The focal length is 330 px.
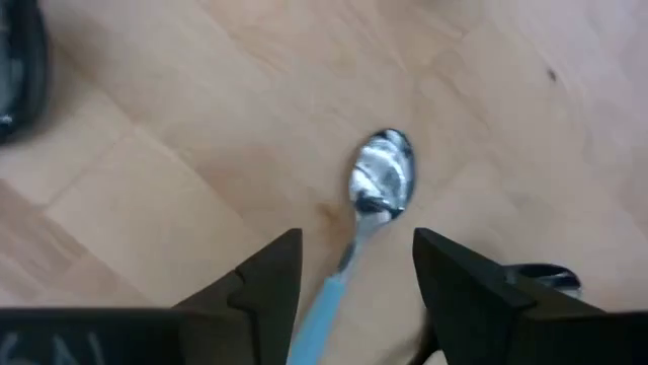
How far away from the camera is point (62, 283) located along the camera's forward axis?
0.385 feet

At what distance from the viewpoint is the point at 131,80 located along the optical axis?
0.394 feet

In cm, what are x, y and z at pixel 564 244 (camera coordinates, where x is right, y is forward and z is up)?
(12.0, 16.3, -3.1)

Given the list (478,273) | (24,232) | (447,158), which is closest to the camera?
(478,273)

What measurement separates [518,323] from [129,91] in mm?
137

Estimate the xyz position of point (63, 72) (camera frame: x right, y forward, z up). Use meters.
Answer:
(-0.094, 0.116, 0.040)

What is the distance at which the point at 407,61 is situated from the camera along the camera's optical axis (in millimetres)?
143

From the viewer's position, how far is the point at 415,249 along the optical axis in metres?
0.10

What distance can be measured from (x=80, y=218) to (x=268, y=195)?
6.8 cm

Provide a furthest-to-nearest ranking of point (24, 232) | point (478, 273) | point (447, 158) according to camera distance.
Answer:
1. point (447, 158)
2. point (24, 232)
3. point (478, 273)

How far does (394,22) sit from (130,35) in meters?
0.10

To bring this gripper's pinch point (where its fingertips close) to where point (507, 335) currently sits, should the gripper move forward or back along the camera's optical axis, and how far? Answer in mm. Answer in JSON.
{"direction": "back", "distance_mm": 50}

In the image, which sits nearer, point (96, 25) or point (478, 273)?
point (478, 273)

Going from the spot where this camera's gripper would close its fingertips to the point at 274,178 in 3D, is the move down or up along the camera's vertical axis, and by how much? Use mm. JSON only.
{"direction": "up", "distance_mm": 20}

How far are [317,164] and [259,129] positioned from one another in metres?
0.03

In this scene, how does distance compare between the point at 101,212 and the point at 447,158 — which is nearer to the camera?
the point at 101,212

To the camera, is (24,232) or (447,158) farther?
(447,158)

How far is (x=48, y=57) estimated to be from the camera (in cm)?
10.2

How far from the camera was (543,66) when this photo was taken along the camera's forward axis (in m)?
0.16

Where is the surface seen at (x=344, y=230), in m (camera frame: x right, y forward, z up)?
(0.008, 0.139, -0.020)

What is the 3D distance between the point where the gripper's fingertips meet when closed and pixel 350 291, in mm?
42

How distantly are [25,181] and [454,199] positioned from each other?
16.8cm

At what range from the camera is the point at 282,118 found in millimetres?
132

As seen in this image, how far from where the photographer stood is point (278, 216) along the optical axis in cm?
13.3

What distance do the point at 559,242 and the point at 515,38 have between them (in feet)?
0.34

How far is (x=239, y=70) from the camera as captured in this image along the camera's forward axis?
0.13 metres

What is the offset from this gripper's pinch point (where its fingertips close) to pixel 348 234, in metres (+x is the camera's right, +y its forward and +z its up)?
(-0.001, 0.030, -0.003)
